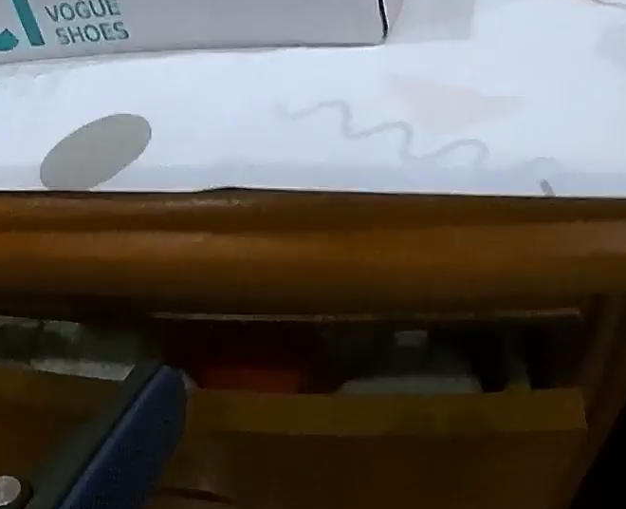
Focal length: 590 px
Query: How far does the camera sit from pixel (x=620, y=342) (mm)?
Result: 193 mm
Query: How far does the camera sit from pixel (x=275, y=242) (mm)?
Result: 130 mm
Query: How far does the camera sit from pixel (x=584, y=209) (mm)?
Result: 112 mm
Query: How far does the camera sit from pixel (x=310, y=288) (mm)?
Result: 134 mm
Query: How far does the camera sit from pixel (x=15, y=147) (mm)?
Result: 154 mm
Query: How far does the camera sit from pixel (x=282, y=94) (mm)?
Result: 147 mm
